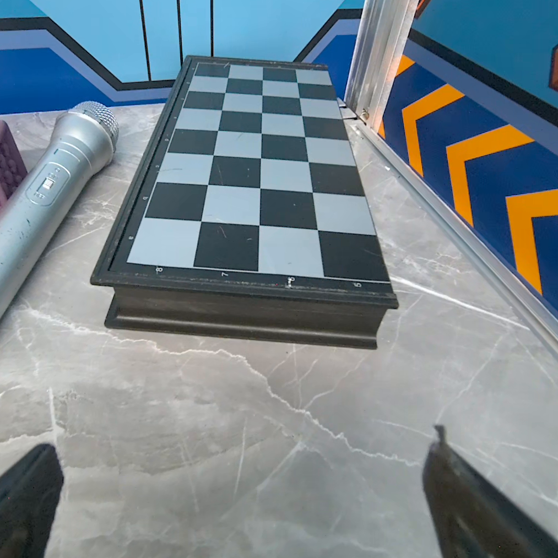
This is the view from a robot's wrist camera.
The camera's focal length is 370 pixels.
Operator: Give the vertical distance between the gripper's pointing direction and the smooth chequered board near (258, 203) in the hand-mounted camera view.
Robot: Up by 0.007 m
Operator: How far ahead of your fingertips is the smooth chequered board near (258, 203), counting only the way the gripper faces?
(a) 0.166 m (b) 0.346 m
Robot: a
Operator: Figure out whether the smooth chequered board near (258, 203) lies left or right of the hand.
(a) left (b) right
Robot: b
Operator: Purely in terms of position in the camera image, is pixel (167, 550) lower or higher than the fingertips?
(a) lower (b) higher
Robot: a
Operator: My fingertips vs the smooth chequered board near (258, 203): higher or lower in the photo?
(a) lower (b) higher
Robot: a
